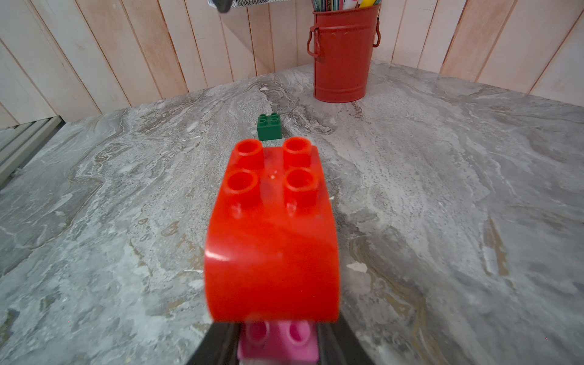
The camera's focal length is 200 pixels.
The real-world width of the dark green brick located at [269, 126] is close to 32 mm.
The distance from the camera to the pink brick located at [277, 344] is 67 mm.
The actual distance between the dark green brick located at [269, 126] and the pink brick located at [277, 344] is close to 232 mm.
